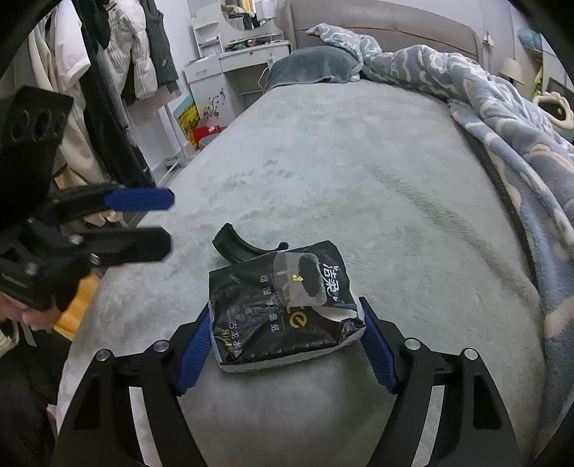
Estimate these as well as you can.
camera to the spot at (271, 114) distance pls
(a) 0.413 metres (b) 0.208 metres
a
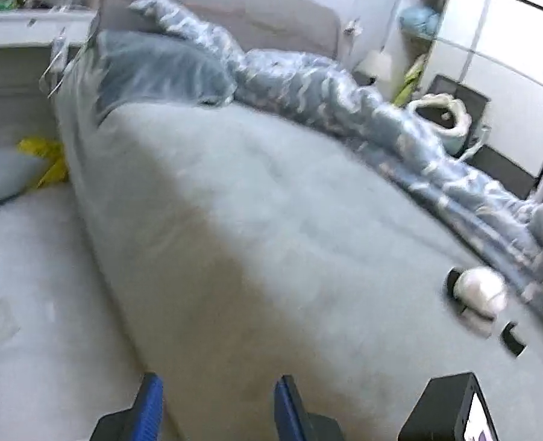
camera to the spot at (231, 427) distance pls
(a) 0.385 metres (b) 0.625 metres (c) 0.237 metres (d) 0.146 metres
a
